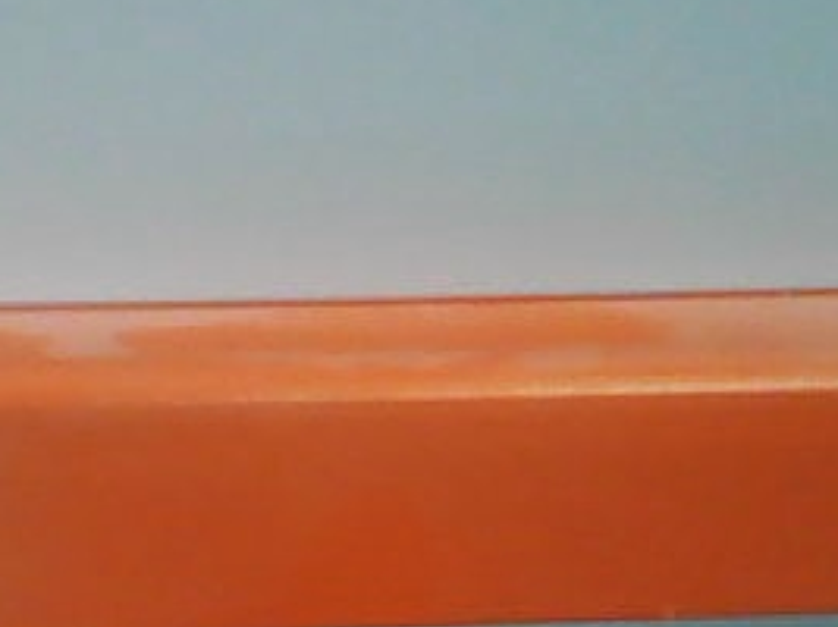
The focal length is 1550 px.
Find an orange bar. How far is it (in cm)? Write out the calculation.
Location: (349, 468)
Opposite edges: (344, 306), (352, 626)
Size in the image = √((352 - 344)² + (626 - 306)²) = 320 px
Real size ≈ 2.8 cm
Distance from the camera = focal length × real size / size in the image = 1550 × 2.8 / 320 = 13.6 cm
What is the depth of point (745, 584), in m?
0.136
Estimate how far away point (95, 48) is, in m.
0.130
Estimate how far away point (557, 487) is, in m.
0.130
